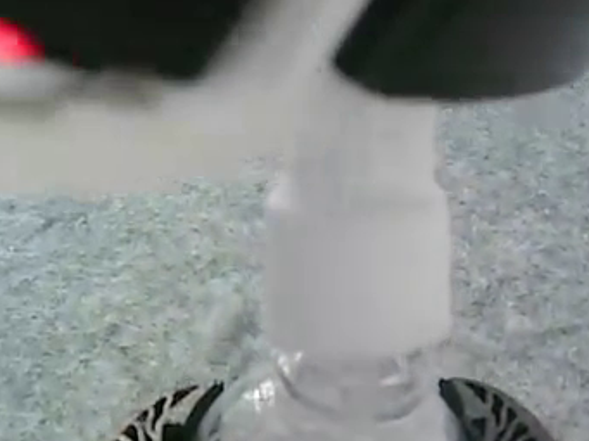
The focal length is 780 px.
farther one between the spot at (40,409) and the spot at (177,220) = the spot at (177,220)
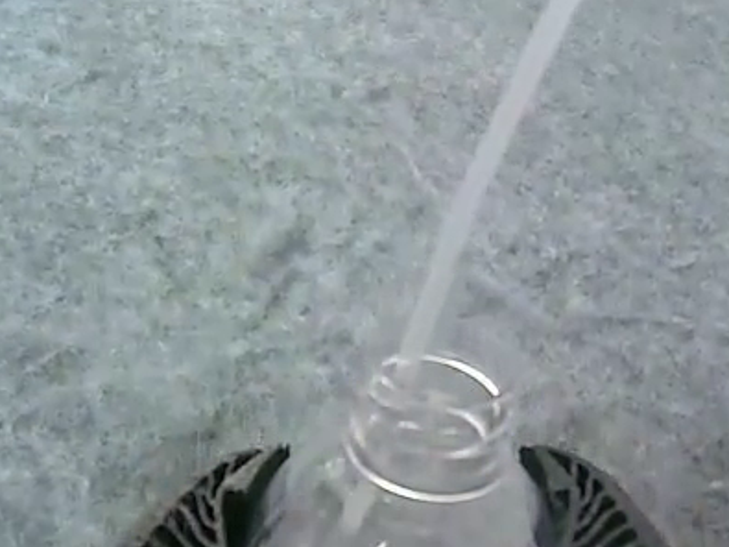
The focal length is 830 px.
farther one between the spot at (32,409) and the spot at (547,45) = the spot at (547,45)
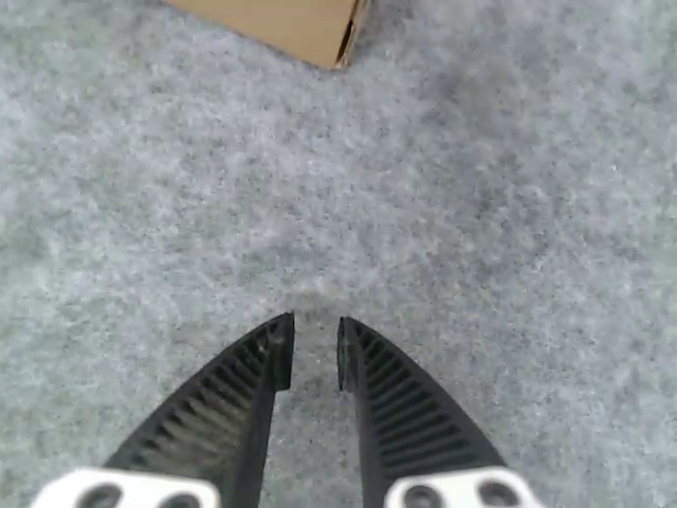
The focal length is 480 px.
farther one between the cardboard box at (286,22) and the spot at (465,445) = the cardboard box at (286,22)
